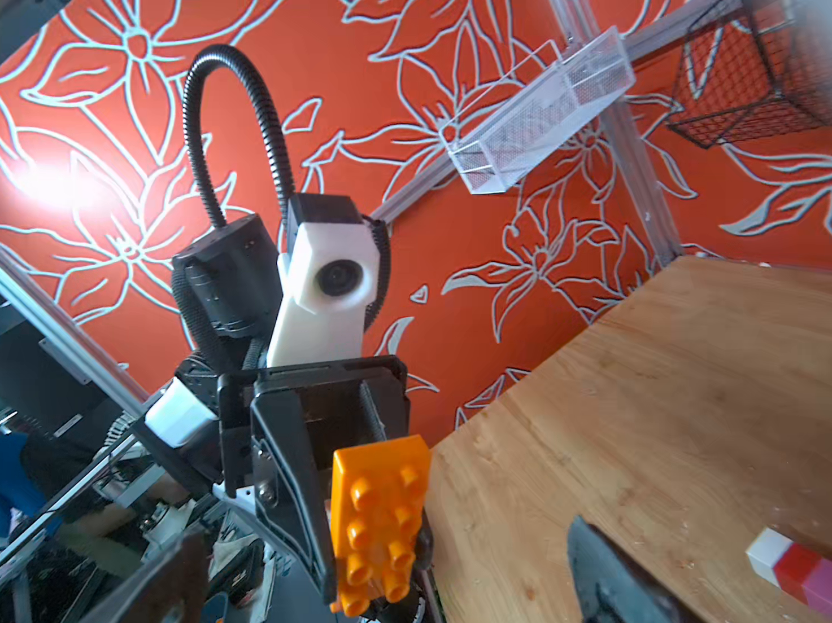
### The pink brick near (827,582) — depth?
1: 310 millimetres
2: 620 millimetres
1

### Determine the vertical component, in the gripper camera image, of the pink brick near (827,582)'s offset from the gripper's pointing line.
1: 223 millimetres up
2: 223 millimetres down
2

### Is the fingertip distance to the orange plastic brick near (383,471) shorter than 14 millimetres?
1: Yes
2: No
2

